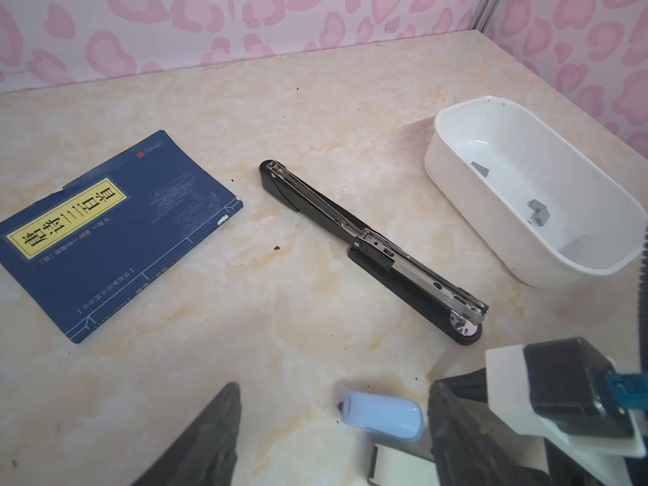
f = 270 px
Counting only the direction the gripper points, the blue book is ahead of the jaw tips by eighteen centimetres.
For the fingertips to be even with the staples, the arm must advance twenty-seven centimetres.
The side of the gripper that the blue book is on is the left.
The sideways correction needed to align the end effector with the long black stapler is four centimetres to the right.
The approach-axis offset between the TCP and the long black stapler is nineteen centimetres.
